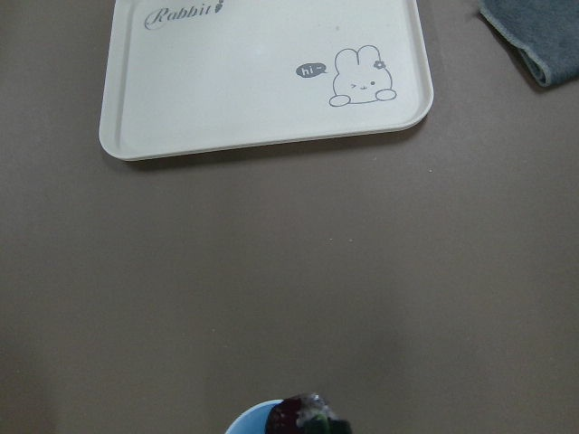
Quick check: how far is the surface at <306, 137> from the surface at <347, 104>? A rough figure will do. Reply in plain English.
The distance from the surface at <306, 137> to the surface at <347, 104> is 2 in.
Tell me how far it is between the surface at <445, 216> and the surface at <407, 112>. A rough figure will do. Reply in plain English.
Going straight from the surface at <445, 216> to the surface at <407, 112> covers 4 in.
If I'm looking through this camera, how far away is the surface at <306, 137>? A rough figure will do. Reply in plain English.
The camera is separated from the surface at <306, 137> by 14 in.
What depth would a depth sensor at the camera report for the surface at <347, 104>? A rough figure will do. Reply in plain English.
Relative to the camera, the surface at <347, 104> sits at a depth of 15 in.
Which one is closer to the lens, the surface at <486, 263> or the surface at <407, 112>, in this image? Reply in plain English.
Depth-wise, of the surface at <486, 263> and the surface at <407, 112>, the nearer is the surface at <486, 263>.
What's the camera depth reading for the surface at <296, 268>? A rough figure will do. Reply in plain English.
The camera sees the surface at <296, 268> at a depth of 13 in.
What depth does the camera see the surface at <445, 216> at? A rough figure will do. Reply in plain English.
The surface at <445, 216> is at a depth of 13 in.
